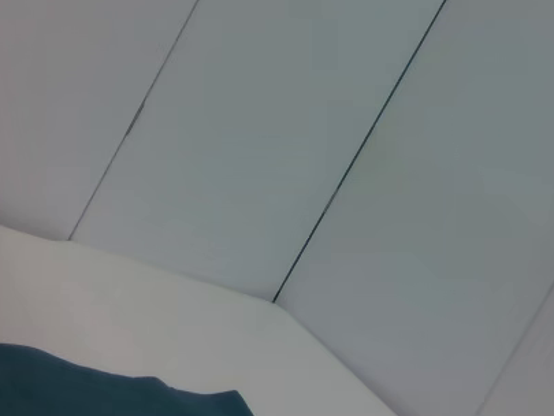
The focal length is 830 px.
If you measured straight from the surface at (x=107, y=300) to the surface at (x=162, y=43) with a ruler, what would you get? Give it in centimetres.
Answer: 30.9 centimetres
Which would the camera see as farther away: the surface at (x=406, y=93) or the surface at (x=107, y=300)?
Answer: I think the surface at (x=406, y=93).
How far do you reckon the surface at (x=406, y=93) is from the surface at (x=162, y=312)? Give it in centimetres.
Answer: About 49.3 centimetres.
